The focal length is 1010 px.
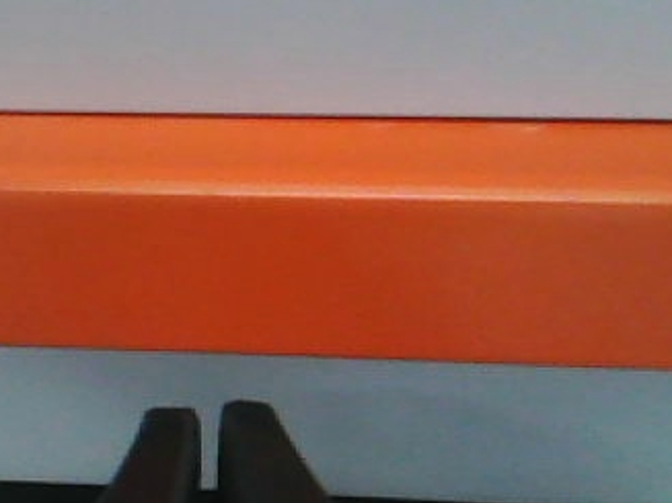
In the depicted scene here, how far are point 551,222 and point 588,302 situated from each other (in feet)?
0.036

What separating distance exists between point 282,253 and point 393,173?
0.68 inches

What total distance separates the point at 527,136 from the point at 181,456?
0.064 meters

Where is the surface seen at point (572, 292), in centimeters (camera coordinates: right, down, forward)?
(2.8, 0.5, 12.7)

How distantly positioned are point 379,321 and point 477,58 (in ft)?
0.125

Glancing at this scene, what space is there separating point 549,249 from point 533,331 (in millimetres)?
11

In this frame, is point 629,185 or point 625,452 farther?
point 625,452

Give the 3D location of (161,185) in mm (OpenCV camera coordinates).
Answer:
(-22, -8, 124)

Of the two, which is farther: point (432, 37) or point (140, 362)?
point (140, 362)

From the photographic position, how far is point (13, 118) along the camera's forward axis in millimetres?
138

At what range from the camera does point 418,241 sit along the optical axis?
12.6cm

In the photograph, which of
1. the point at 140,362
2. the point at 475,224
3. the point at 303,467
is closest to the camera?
the point at 303,467

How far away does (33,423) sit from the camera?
0.177 metres

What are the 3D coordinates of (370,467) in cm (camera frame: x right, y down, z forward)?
(0.6, 3.8, 18.2)

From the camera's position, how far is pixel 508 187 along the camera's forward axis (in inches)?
4.93

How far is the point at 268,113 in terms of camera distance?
14.0 centimetres

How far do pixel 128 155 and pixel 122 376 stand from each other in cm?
5.3

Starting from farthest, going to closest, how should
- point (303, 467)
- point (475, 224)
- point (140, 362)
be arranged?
point (140, 362), point (475, 224), point (303, 467)

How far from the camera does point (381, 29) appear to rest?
5.33 inches

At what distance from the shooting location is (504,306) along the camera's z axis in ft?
0.419

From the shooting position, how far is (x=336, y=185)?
0.125m

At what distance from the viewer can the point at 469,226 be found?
0.412ft

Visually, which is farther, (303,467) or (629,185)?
(629,185)
